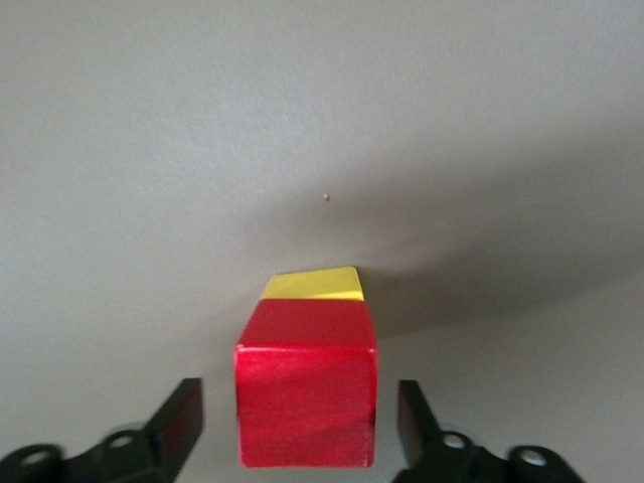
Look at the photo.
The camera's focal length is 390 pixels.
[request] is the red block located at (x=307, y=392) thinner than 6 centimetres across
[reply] Yes.
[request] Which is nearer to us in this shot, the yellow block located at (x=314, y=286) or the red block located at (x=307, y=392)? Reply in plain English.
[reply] In the depth comparison of the yellow block located at (x=314, y=286) and the red block located at (x=307, y=392), the closer one is the red block.
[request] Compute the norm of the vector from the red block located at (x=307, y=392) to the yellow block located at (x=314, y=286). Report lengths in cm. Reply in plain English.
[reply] The segment joining the red block located at (x=307, y=392) and the yellow block located at (x=314, y=286) has a length of 7 centimetres.
